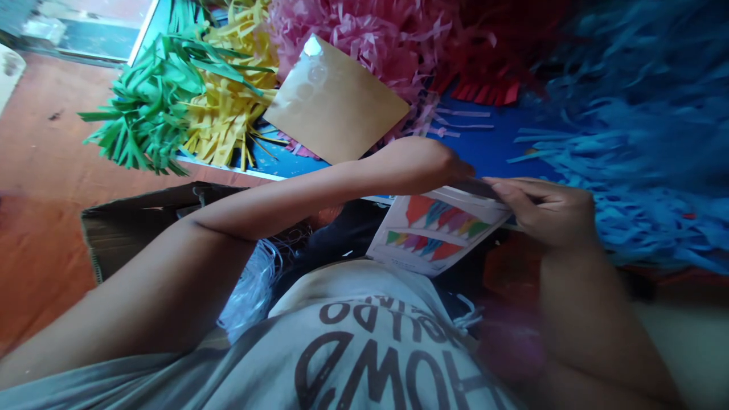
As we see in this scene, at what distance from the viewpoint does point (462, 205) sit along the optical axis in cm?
22.1

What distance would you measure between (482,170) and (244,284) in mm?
565

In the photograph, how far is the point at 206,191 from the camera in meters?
0.419

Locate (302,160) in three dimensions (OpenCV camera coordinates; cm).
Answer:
(-11.5, -10.2, 30.9)

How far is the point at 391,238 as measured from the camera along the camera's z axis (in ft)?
0.999

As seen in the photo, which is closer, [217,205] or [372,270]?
[217,205]

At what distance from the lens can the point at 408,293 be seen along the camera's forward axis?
303 mm

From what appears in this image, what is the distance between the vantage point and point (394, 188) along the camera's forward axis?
179 millimetres

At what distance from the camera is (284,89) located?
28.2cm

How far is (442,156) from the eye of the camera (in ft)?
0.527

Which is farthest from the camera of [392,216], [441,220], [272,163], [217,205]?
[272,163]

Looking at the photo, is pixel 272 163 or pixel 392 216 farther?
pixel 272 163

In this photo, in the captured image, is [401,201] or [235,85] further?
[235,85]

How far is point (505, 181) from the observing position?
7.87 inches

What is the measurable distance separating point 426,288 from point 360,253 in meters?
0.149

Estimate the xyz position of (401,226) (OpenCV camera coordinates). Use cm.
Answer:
(5.1, 4.5, 28.1)

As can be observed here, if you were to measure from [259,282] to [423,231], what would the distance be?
1.352ft

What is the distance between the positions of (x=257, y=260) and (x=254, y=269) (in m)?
0.028

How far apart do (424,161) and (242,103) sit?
0.353 metres

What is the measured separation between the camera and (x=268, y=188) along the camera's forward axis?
0.196 meters

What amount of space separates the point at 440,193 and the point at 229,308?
52.0 centimetres

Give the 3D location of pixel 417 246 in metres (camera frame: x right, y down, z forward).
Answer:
(0.081, 0.092, 0.297)

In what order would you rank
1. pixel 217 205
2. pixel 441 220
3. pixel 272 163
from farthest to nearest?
pixel 272 163
pixel 441 220
pixel 217 205
